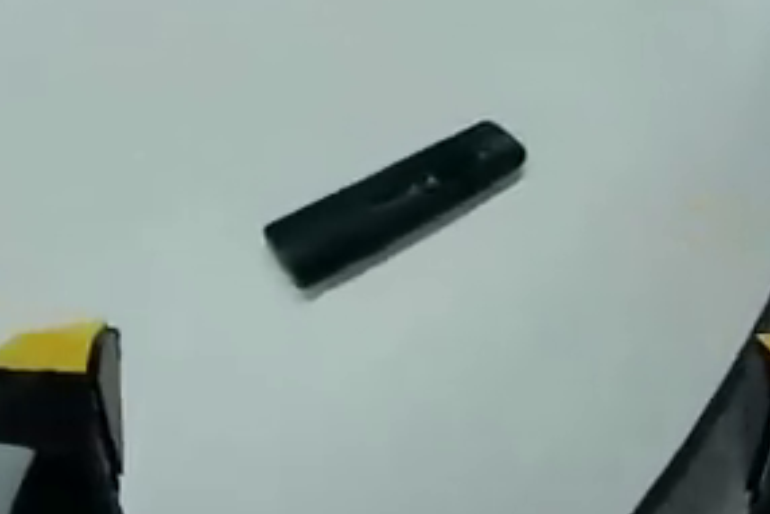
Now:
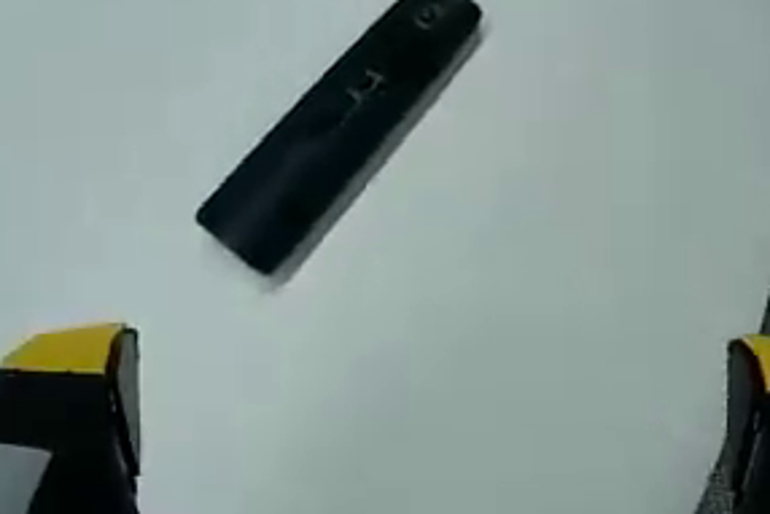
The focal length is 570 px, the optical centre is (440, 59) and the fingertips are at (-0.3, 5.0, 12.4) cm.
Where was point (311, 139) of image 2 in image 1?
[370, 205]
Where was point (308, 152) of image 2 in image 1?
[364, 213]
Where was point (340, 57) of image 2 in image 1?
[407, 157]
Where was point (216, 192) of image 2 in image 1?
[285, 217]
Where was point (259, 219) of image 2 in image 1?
[314, 245]
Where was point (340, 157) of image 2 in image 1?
[389, 224]
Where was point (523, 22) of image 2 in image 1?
[560, 173]
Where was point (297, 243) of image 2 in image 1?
[337, 271]
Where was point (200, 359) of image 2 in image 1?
[230, 342]
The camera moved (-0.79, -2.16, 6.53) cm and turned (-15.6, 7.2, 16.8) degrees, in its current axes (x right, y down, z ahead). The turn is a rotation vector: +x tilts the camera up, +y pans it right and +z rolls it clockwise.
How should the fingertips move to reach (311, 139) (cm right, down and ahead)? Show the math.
In image 1: (370, 205)
Lens distortion: small
With the camera's turn undone = (370, 205) rotated by (15.6, -7.2, -16.8) degrees = (323, 74)
Shift in y = 74 − 139 = -65 px
Pixels from centre = 74 − 59 = 15 px
Depth = (focal length × move down − pixels from centre × move ahead) / shift = (570 × (-2.16) − 15 × 6.53) / (-65) = (-1231.2 − 97.95) / (-65) = -1329.15 / (-65) = 20.4 cm
Right of the camera = (x − centre x) × depth / focal length = (311 − 440) × 20.4 / 570 = -4.6 cm
Down from the camera = (y − centre y) × depth / focal length = (139 − 59) × 20.4 / 570 = 2.9 cm
Offset = (right, down, depth) − fingertips = (-4.6, 2.9, 20.4) − (-0.3, 5.0, 12.4) = (-4.3, -2.1, 8.0) cm
Would the fingertips close on that exact spot? no
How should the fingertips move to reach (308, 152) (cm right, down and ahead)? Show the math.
In image 1: (364, 213)
Lens distortion: small
With the camera's turn undone = (364, 213) rotated by (15.6, -7.2, -16.8) degrees = (320, 83)
Shift in y = 83 − 152 = -69 px
Pixels from centre = 83 − 59 = 24 px
Depth = (focal length × move down − pixels from centre × move ahead) / shift = (570 × (-2.16) − 24 × 6.53) / (-69) = (-1231.2 − 156.72) / (-69) = -1387.92 / (-69) = 20.1 cm
Right of the camera = (x − centre x) × depth / focal length = (308 − 440) × 20.1 / 570 = -4.7 cm
Down from the camera = (y − centre y) × depth / focal length = (152 − 59) × 20.1 / 570 = 3.3 cm
Offset = (right, down, depth) − fingertips = (-4.7, 3.3, 20.1) − (-0.3, 5.0, 12.4) = (-4.4, -1.7, 7.7) cm
Would the fingertips close on that exact spot? no
